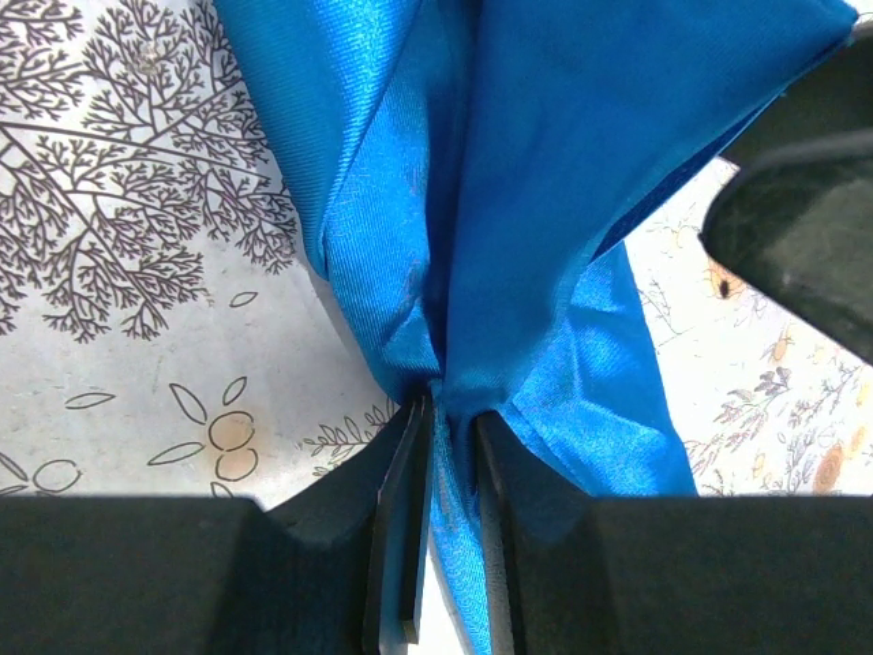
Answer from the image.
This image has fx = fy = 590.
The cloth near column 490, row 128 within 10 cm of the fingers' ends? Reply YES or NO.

YES

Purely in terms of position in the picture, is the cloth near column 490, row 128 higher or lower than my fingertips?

higher

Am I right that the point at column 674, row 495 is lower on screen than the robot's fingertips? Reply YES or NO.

YES

